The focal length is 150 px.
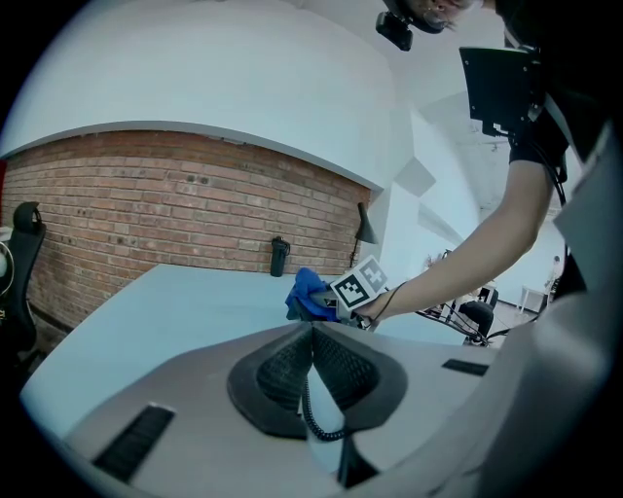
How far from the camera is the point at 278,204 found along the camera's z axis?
0.775 metres

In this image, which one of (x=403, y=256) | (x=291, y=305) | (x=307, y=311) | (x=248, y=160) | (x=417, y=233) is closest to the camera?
(x=307, y=311)

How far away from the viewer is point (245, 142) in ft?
2.079

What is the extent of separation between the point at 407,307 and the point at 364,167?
851 millimetres

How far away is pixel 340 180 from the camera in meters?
0.915

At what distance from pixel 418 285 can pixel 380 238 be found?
798mm

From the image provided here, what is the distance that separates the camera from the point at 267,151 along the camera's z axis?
0.690 metres

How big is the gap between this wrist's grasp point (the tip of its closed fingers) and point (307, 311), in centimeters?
28.4

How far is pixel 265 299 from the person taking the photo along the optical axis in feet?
1.734

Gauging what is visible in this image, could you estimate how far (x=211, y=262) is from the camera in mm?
671

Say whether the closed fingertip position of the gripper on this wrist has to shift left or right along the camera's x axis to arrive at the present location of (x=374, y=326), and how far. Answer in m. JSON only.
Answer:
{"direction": "right", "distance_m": 0.126}

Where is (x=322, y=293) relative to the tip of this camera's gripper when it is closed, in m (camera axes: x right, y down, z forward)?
(0.018, 0.054, 0.229)

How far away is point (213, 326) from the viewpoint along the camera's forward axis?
0.316 m

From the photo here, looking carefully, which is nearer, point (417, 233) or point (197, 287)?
point (197, 287)

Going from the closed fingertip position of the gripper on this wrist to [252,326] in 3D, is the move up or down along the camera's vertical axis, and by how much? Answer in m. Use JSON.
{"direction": "down", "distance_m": 0.165}

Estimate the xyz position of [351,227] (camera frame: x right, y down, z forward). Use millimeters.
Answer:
(288, -150, 1029)

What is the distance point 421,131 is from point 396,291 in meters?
1.254

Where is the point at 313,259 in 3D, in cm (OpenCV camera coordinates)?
(1.4, 7.2, 93.1)

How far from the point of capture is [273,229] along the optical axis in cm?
78.4

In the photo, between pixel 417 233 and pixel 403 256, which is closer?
pixel 403 256

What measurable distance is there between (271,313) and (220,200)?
58.6 centimetres

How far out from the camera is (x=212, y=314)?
35.8 cm

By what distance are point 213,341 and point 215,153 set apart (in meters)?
0.804

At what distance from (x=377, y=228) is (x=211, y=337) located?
1.067 metres

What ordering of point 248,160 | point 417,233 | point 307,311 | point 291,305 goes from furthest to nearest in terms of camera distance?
point 417,233 > point 248,160 > point 291,305 > point 307,311

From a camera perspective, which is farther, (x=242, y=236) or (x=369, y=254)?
(x=369, y=254)

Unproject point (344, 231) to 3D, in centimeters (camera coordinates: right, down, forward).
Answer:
(22.5, -11.8, 100.4)
